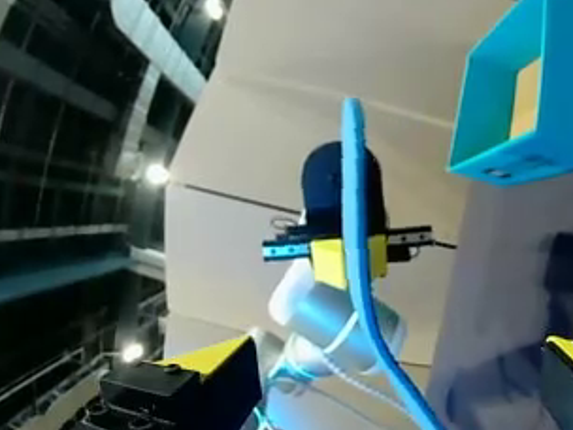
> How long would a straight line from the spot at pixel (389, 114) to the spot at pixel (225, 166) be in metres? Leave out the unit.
0.87
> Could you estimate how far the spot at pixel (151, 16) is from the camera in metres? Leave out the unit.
5.23
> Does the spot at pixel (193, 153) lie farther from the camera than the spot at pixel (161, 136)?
No
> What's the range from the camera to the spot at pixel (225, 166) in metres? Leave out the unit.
1.88
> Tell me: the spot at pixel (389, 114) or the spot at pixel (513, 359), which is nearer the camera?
spot at pixel (513, 359)
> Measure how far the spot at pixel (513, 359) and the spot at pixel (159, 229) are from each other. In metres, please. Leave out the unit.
6.55
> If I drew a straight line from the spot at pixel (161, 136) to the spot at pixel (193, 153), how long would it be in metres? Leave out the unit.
4.89
